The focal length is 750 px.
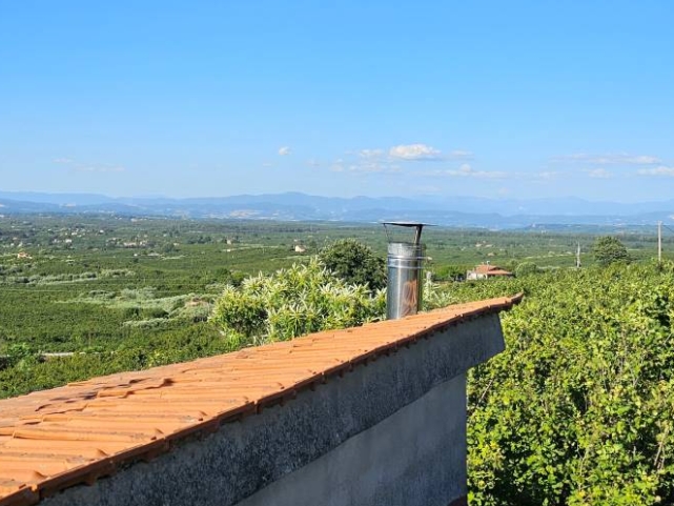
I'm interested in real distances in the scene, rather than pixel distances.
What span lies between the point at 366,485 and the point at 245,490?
4.09 feet

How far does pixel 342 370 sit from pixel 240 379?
437mm

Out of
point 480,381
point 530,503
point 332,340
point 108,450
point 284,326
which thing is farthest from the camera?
point 284,326

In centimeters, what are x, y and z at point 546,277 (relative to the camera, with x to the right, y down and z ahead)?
(1208, 135, 4515)

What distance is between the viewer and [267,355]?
4.28 m

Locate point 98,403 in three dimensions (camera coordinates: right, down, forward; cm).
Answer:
(-95, 60, 298)

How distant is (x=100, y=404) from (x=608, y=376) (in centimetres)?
1086

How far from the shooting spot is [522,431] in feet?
37.3

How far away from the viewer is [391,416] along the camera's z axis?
3954 millimetres

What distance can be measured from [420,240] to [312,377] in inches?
146

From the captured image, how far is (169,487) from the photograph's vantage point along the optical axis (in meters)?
2.22

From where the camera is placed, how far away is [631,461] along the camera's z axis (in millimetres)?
10011

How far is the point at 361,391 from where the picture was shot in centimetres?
350

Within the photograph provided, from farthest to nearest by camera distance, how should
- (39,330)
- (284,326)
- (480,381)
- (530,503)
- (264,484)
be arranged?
(39,330), (284,326), (480,381), (530,503), (264,484)

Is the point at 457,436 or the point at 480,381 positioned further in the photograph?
the point at 480,381

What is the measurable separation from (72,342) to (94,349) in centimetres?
640

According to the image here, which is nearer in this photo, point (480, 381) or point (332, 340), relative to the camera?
point (332, 340)

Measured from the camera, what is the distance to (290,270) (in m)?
22.1

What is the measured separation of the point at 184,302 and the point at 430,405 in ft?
217

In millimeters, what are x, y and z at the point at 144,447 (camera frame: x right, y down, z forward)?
(-529, 530, 2068)

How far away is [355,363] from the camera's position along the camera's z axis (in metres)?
3.40

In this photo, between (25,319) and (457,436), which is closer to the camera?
(457,436)

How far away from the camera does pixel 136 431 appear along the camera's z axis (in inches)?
87.0
